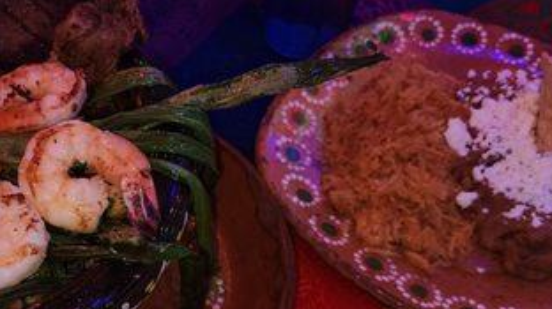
The direct distance between the grilled green onion at 269,82 and the grilled meat slice at 34,18 works out to 143 mm.
The breadth of the grilled green onion at 269,82 is about 16 mm.
The depth of the grilled meat slice at 34,18 is 572 mm.
Judging by eye, the grilled green onion at 269,82 is 542 mm from the camera.
